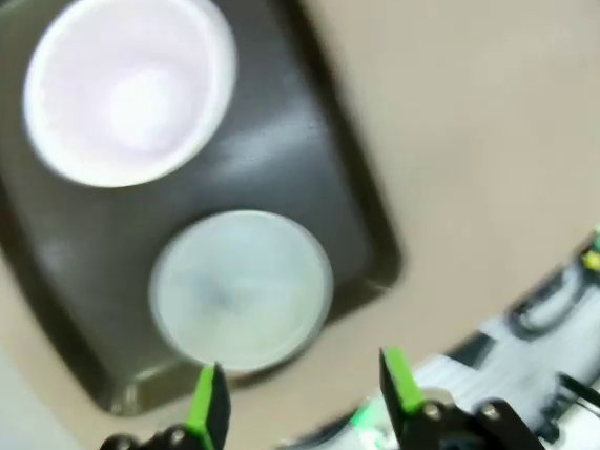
depth of the point at (556, 69)
No need to be exact.
~35 cm.

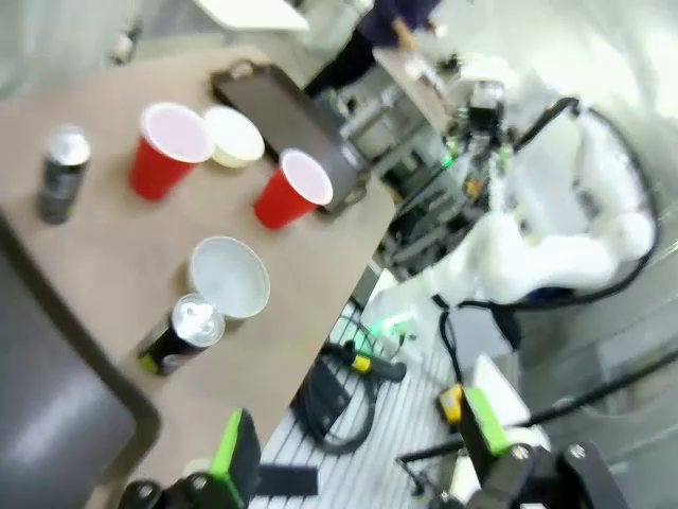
depth of the point at (162, 411)
No need to be exact.
~37 cm.

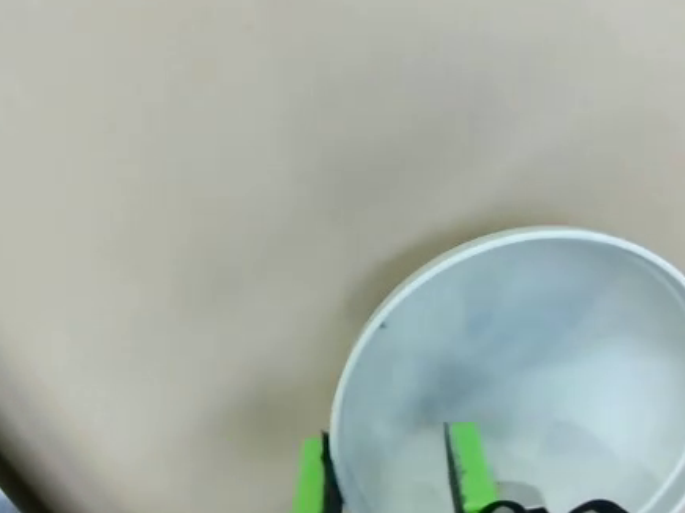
depth of the point at (238, 455)
No need to be exact.
~18 cm.

